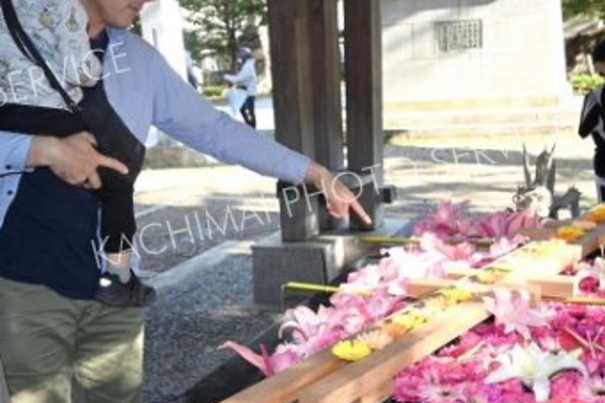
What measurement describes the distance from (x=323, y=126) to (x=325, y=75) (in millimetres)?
349

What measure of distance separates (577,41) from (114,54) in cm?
3239

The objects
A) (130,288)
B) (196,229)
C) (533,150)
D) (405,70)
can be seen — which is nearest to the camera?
(130,288)

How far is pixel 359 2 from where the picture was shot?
197 inches

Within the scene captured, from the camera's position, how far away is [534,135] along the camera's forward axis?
1281 centimetres

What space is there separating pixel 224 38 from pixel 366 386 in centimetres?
3500

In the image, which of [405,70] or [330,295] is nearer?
[330,295]

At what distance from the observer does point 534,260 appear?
2.53m

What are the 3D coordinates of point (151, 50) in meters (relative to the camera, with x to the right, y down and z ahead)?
(-0.44, -0.44, 2.27)

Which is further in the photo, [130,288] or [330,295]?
[330,295]

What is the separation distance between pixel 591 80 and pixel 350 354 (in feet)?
72.9

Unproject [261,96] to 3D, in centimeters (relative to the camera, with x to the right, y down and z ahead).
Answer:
(-161, -418, 3053)

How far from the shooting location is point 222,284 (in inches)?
230

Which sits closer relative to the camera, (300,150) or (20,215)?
(20,215)

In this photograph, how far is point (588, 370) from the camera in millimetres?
1849

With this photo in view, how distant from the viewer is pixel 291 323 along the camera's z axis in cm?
219

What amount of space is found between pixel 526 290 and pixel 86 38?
55.0 inches

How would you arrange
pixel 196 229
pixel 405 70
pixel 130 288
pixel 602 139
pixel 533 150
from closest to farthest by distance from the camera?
1. pixel 130 288
2. pixel 602 139
3. pixel 196 229
4. pixel 533 150
5. pixel 405 70

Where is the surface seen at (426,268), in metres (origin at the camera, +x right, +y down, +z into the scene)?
(0.42, 0.23, 2.54)

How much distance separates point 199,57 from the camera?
122 ft

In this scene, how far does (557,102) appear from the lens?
12995mm

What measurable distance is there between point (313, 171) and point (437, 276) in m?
0.54

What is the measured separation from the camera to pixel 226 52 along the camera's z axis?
35.8 meters
